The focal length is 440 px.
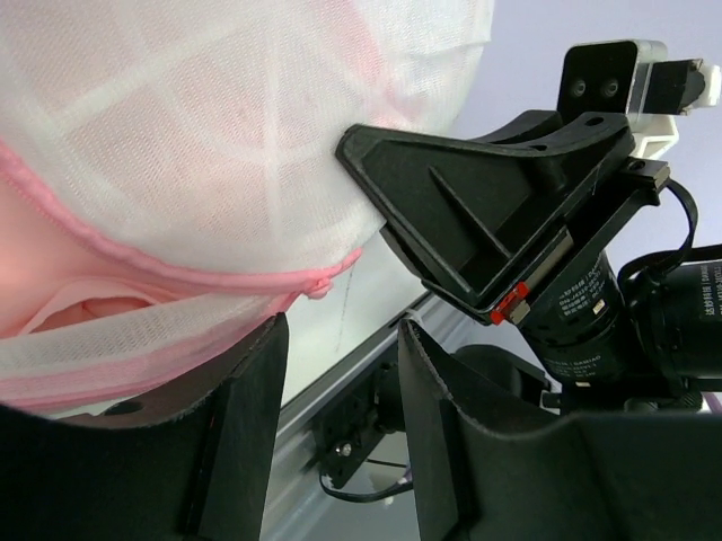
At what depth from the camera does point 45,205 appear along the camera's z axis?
0.319 feet

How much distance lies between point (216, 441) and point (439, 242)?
0.384ft

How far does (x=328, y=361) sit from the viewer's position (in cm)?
38.6

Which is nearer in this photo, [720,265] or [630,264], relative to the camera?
[720,265]

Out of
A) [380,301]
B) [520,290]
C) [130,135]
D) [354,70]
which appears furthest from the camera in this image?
[380,301]

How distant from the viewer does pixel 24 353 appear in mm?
115

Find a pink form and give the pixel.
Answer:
(68, 310)

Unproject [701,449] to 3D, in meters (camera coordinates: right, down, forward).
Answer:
(0.025, 0.013, 0.032)

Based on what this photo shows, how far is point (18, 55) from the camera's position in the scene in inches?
3.50

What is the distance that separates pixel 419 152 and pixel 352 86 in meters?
0.035

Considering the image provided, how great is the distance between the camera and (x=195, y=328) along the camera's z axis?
13.2 cm

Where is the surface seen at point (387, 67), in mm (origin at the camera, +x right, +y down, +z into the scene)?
(9, -64, 136)

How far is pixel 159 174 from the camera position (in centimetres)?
11.1

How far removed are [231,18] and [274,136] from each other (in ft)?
0.102

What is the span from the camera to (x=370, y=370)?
41.9 centimetres

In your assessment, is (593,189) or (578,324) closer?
(593,189)

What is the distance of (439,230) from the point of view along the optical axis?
0.170 meters

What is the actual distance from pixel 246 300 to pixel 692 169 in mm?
556
